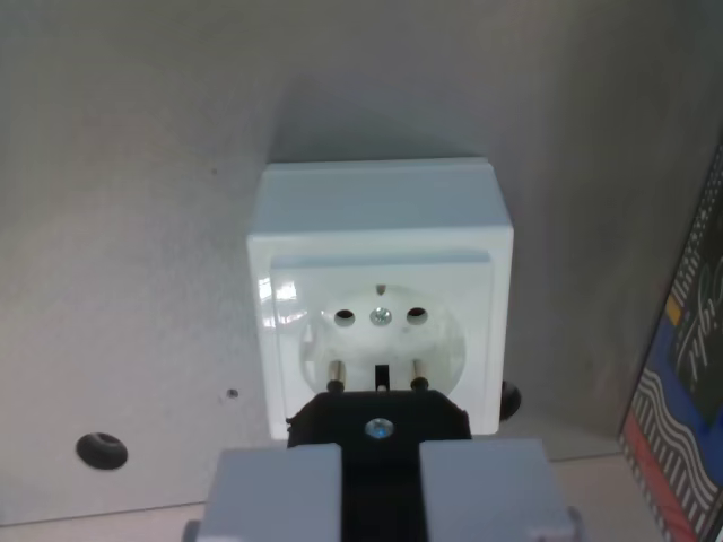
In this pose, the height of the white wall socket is 2 inches.
